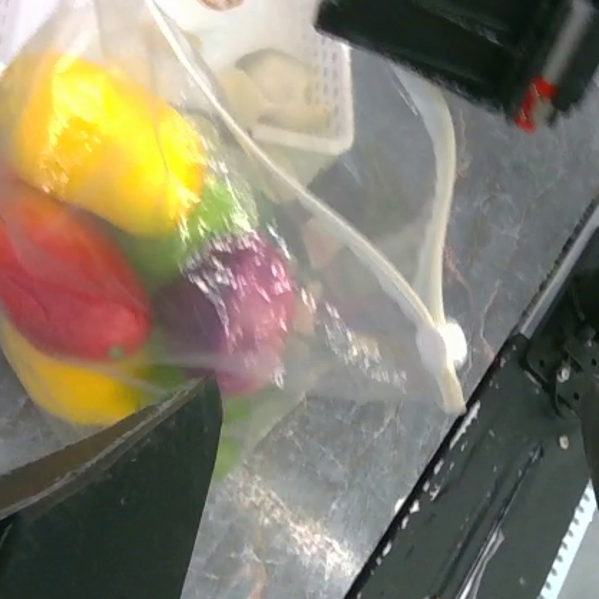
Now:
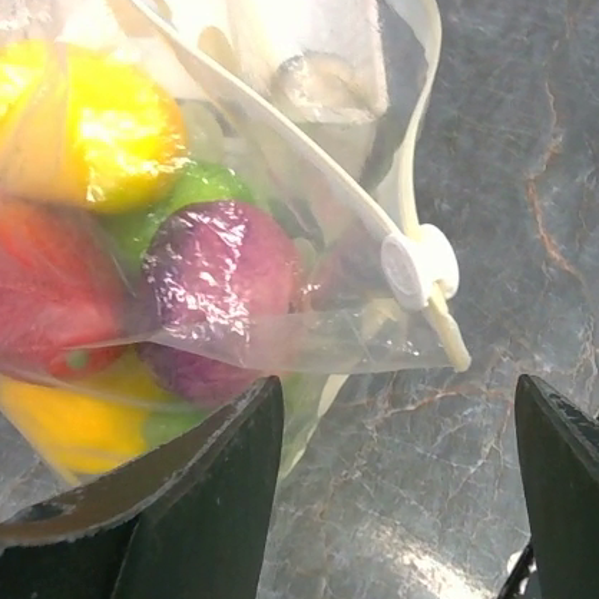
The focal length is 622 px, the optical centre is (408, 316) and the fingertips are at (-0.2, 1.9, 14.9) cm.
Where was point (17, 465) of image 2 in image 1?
[3, 407]
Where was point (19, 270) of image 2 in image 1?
[65, 271]
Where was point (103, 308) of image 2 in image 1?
[138, 315]
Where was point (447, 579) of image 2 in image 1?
[353, 515]
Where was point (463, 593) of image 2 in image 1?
[363, 526]
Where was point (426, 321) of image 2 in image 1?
[436, 382]
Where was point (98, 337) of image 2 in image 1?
[133, 338]
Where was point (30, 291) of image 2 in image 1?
[75, 291]
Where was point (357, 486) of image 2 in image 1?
[290, 442]
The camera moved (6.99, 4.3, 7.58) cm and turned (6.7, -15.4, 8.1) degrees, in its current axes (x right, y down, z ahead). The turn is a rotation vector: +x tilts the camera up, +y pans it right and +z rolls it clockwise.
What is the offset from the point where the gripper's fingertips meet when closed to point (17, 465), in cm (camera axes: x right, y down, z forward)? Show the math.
Same point in image 1: (3, 407)
Lens distortion: small
With the camera's turn undone = (3, 407) rotated by (-6.7, 15.4, -8.1) degrees = (222, 508)
Disparity in x = 222 - 17 = 205 px
Pixels from centre = 222 - 408 = -186 px
Depth = (focal length * move right - pixels from centre * move ahead) / disparity = (622 * 6.99 - (-186) * 7.58) / 205 = (4347.78 - (-1409.88)) / 205 = 5757.66 / 205 = 28.1 cm
Right of the camera ~ -17.9 cm
Down from the camera ~ 6.8 cm
From the fingertips = (right, down, depth) - fingertips = (-17.9, 6.8, 28.1) - (-0.2, 1.9, 14.9) = (-17.7, 4.9, 13.2) cm
Is that point where the fingertips would close? no
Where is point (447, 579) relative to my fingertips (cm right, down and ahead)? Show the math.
Same point in image 1: (353, 515)
Lens distortion: small
With the camera's turn undone = (353, 515) rotated by (-6.7, 15.4, -8.1) degrees = (559, 598)
Disparity in x = 559 - 447 = 112 px
Pixels from centre = 559 - 408 = 151 px
Depth = (focal length * move right - pixels from centre * move ahead) / disparity = (622 * 6.99 - 151 * 7.58) / 112 = (4347.78 - 1144.58) / 112 = 3203.2 / 112 = 28.6 cm
Right of the camera = (x - centre x) * depth / focal length = (447 - 408) * 28.6 / 622 = 1.8 cm
Down from the camera = (y - centre y) * depth / focal length = (579 - 316) * 28.6 / 622 = 12.1 cm
From the fingertips = (right, down, depth) - fingertips = (1.8, 12.1, 28.6) - (-0.2, 1.9, 14.9) = (2.0, 10.2, 13.7) cm
Is that point where the fingertips would close? no
